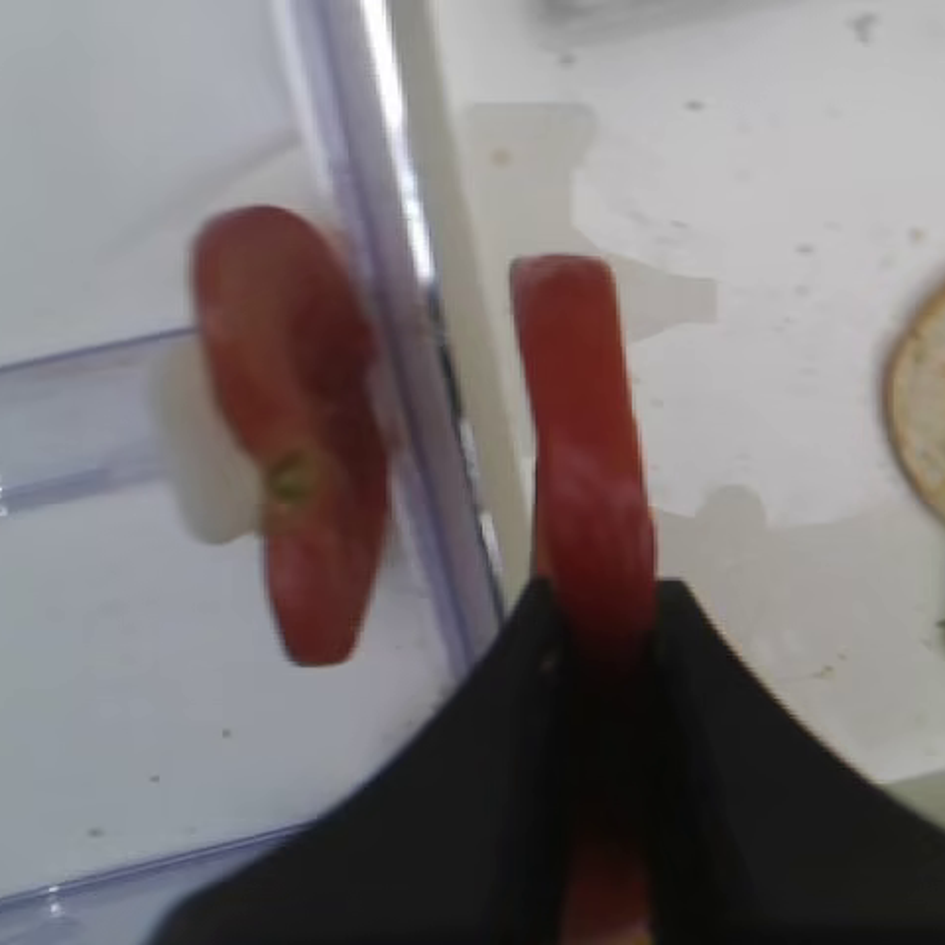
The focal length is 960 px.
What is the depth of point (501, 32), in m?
0.21
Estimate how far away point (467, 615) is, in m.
0.25
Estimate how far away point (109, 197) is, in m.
0.22
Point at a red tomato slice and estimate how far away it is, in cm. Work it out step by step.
Location: (282, 329)
Edges: (252, 208), (362, 621)
Apparent size = sqrt((362 - 252)^2 + (621 - 208)^2) = 427 px
Real size ≈ 8.5 cm
Depth = focal length * real size / apparent size = 960 * 8.5 / 427 = 19.1 cm
